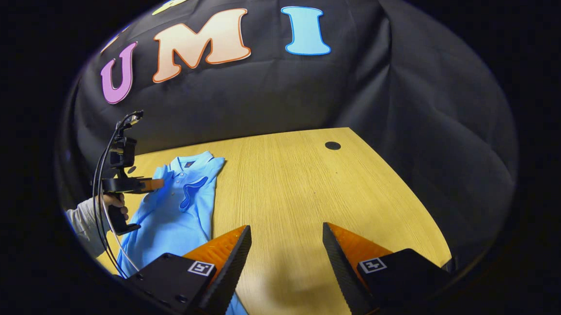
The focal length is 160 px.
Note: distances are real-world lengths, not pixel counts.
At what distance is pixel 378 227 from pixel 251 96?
566mm

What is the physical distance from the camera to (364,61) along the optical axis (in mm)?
465

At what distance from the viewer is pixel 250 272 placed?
7.45 inches

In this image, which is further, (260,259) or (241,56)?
(241,56)

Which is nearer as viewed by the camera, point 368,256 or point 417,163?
point 368,256

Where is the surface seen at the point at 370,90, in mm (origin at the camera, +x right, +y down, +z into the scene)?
(405, -353, 557)

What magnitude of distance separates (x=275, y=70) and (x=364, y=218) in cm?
54.9

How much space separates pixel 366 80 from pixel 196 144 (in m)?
0.801

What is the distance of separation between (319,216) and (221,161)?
33.1cm

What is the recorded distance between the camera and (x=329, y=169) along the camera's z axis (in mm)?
403

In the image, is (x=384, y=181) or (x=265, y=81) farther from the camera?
(x=265, y=81)

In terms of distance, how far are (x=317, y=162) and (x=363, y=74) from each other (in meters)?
0.497

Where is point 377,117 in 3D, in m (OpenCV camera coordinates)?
(0.476, -0.228, 0.636)

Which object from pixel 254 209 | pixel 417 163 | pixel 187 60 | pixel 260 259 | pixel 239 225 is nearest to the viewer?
pixel 260 259

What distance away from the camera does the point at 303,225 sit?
0.270 meters

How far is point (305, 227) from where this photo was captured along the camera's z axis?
0.872 feet

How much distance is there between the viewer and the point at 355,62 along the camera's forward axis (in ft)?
1.514

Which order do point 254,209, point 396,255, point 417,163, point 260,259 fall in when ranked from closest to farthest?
1. point 396,255
2. point 260,259
3. point 254,209
4. point 417,163

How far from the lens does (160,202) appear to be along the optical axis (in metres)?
0.316

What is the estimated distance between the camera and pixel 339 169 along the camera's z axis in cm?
39.7

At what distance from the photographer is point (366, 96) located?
568 millimetres

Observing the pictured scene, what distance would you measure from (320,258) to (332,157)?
0.321 meters

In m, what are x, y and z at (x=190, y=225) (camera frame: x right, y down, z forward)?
(-0.200, 0.166, 0.269)
